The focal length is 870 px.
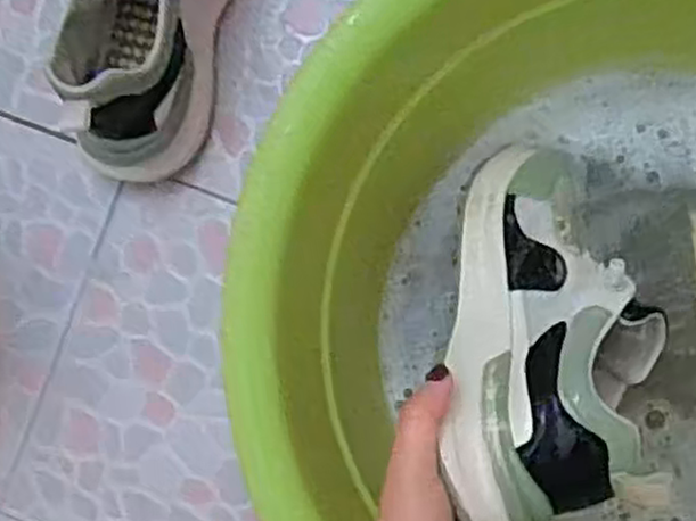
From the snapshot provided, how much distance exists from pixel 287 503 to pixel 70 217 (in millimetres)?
347

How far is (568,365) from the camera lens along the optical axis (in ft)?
1.45

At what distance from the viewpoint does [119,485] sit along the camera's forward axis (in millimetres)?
682

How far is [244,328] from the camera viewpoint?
481mm

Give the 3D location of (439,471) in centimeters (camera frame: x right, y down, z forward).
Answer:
(4.6, 10.5, 42.0)

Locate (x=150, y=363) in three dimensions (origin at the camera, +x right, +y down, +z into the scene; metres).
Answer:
(-0.150, 0.082, 0.684)

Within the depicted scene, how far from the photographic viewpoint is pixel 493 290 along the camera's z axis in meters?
0.51

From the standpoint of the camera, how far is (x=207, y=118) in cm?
68.2

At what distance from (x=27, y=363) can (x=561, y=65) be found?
1.527ft

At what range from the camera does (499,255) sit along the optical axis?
52.0 cm

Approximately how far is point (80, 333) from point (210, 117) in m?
0.20

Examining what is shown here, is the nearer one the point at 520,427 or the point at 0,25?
the point at 520,427

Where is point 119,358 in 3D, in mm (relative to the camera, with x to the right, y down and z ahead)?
(-175, 79, 689)

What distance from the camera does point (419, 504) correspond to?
409 mm

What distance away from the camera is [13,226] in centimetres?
71.9

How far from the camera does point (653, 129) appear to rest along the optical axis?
23.32 inches

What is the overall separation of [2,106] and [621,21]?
1.568 ft

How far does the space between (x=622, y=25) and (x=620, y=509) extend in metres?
0.34

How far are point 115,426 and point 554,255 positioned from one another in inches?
14.88
